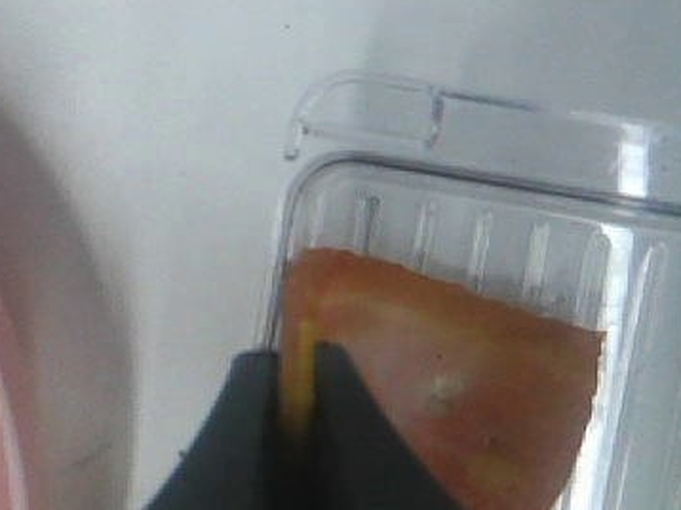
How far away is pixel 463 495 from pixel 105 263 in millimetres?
78

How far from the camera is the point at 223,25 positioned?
175mm

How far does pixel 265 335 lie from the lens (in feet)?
0.61

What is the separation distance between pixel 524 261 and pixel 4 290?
0.323ft

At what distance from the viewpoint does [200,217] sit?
0.593 ft

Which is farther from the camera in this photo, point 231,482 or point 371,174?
point 371,174

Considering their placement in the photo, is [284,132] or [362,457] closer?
[362,457]

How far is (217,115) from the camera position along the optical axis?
0.18m

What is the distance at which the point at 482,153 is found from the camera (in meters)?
0.18

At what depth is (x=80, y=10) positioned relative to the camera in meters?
0.17

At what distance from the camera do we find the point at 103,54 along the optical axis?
17.4cm

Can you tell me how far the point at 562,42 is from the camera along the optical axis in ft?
0.58

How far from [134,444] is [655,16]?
12.7 cm

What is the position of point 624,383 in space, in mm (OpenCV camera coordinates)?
(53, 23, 185)

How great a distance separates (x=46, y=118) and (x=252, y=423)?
100 millimetres

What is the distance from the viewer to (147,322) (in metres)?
0.18

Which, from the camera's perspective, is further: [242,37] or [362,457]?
[242,37]

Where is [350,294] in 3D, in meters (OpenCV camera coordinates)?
(0.002, 0.007, 0.174)

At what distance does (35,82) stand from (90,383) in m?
0.06

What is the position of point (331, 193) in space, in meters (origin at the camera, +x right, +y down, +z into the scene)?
(-0.002, -0.012, 0.180)

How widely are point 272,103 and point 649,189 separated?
7.1 cm
